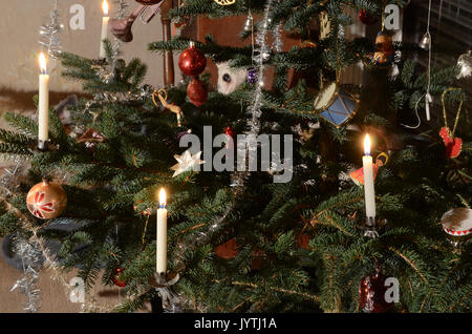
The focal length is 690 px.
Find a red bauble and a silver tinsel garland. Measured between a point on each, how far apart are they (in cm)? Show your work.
Red bauble: at (373, 293), depth ≈ 80.6 cm
Silver tinsel garland: at (28, 273), depth ≈ 101.2 cm
Offset in the image plane ≈ 46.8 cm
Depth offset = 101.2 - 80.6 = 20.6 cm
Distance = √(offset in the image plane² + depth offset²) = √(46.8² + 20.6²) = 51.1 cm
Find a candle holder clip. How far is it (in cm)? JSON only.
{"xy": [167, 290], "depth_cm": 85.2}
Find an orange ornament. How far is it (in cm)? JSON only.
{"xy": [46, 201], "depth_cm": 89.8}
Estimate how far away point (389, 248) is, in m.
0.839
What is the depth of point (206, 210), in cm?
90.4
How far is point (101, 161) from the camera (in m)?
0.900
